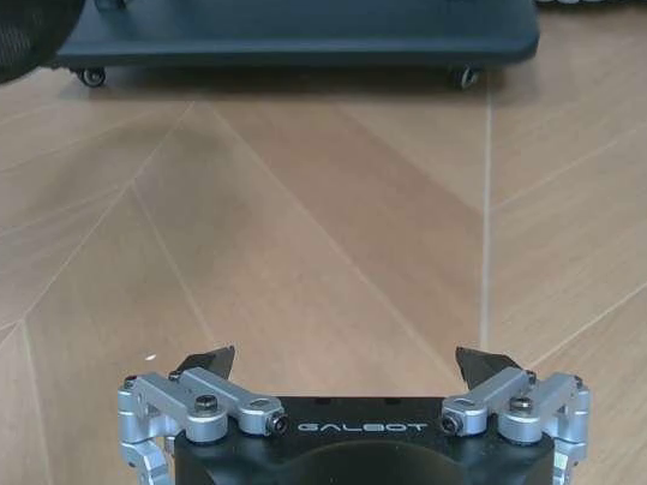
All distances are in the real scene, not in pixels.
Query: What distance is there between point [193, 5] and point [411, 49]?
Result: 0.363 m
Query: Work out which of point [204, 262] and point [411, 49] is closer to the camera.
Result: Point [204, 262]
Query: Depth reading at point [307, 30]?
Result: 0.596 m
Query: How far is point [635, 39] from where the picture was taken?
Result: 0.659 m
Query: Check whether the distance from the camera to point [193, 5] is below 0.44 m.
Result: No
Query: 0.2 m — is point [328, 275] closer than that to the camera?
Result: No
